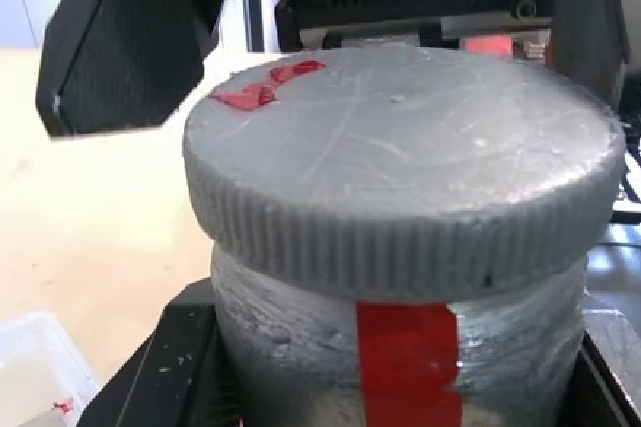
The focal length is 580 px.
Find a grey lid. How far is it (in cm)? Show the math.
Pixel: (405, 174)
Edge pixels: (187, 173), (619, 173)
Size in the image = 619 - 187 = 432 px
Physical size: about 4.5 cm
Distance from the camera = focal length * physical size / size in the image = 580 * 4.5 / 432 = 6.0 cm
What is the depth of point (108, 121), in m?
0.09
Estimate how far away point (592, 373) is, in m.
0.07
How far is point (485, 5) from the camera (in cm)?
12.9
